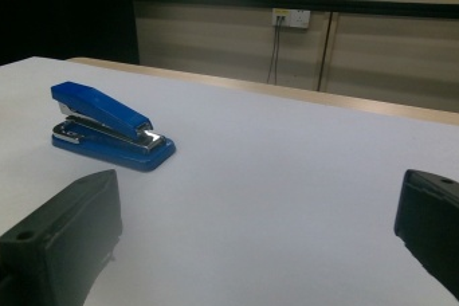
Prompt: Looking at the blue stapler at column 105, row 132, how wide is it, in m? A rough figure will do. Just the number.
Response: 0.06

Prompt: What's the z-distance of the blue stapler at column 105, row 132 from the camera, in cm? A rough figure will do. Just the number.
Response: 29

